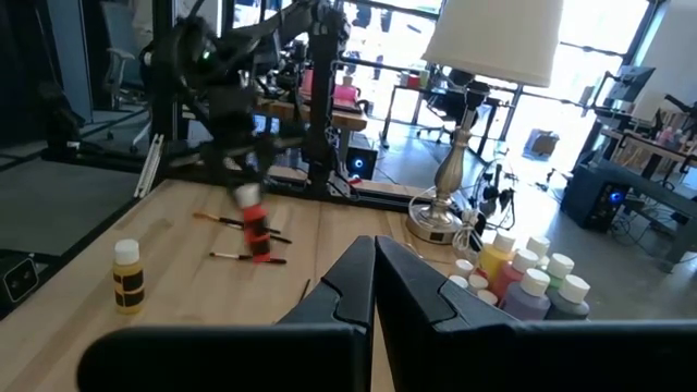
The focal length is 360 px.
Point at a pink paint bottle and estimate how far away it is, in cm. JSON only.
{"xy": [526, 259], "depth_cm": 45.6}
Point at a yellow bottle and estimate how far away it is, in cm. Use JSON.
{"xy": [497, 254], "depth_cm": 50.3}
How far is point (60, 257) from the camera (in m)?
0.528
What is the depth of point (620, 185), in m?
3.121
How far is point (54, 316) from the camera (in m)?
0.436
